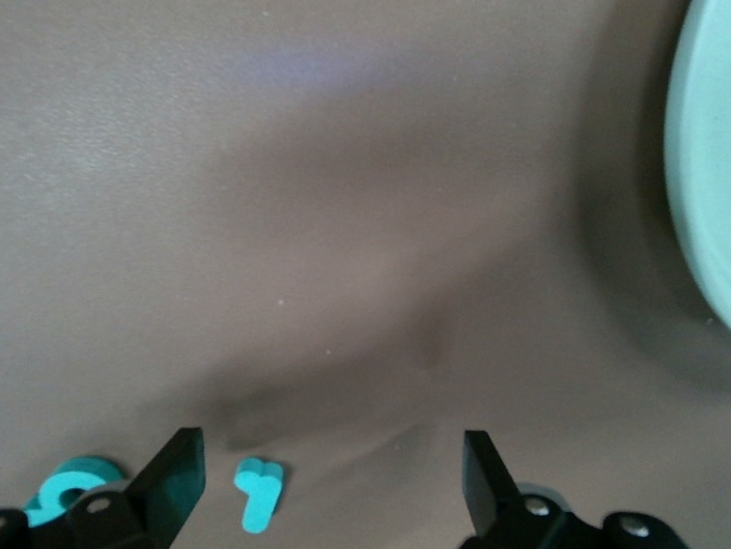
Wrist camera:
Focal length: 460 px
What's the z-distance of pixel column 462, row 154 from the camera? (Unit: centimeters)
14.1 cm

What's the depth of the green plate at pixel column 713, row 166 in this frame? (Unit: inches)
5.5 in

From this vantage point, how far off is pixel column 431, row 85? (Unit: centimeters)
13.5 cm

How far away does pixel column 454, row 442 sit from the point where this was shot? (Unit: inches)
6.7 in

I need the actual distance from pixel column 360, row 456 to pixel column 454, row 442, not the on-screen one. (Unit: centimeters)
3.5 cm

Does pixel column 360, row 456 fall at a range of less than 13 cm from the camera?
no

